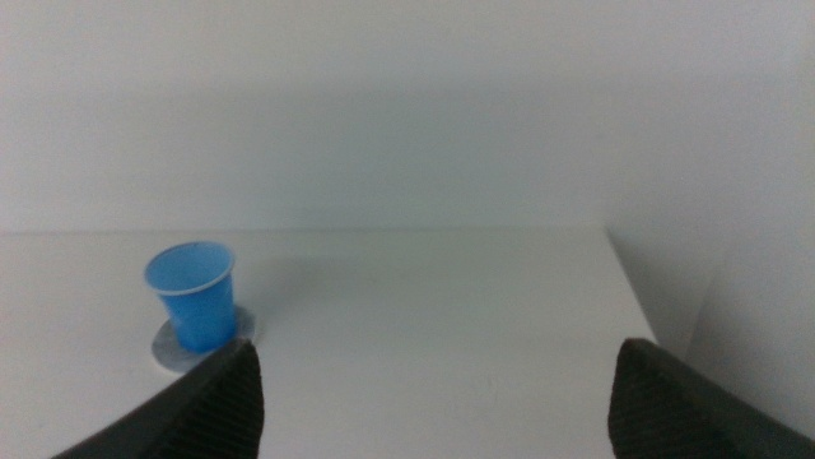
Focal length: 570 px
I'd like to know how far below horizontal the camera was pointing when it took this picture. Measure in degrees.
~32°
